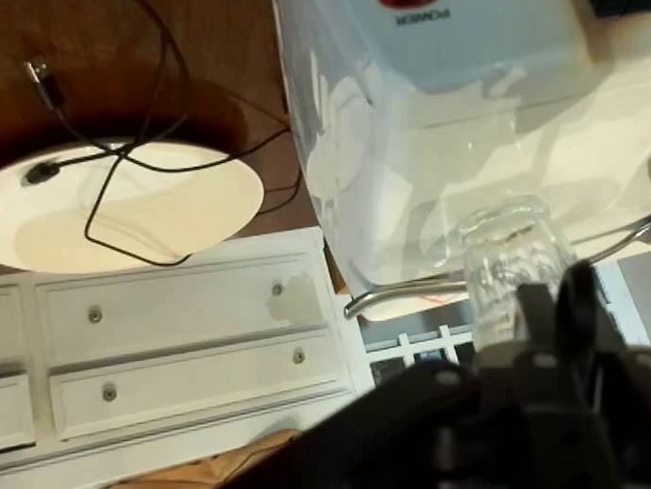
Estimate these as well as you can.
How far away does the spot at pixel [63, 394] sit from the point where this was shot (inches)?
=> around 59.3 inches
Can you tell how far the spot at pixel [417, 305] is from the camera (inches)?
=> around 13.5 inches
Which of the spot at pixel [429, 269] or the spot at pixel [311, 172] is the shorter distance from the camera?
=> the spot at pixel [429, 269]
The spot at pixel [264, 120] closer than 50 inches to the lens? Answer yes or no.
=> yes
